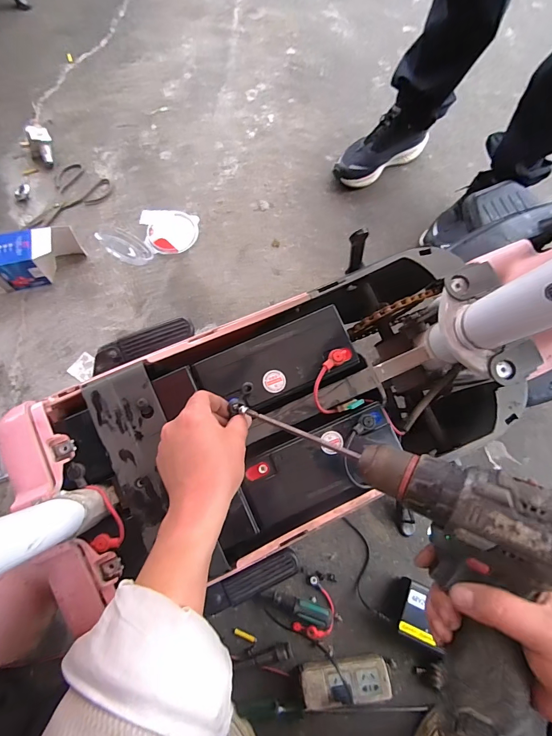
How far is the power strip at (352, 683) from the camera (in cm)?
54.1
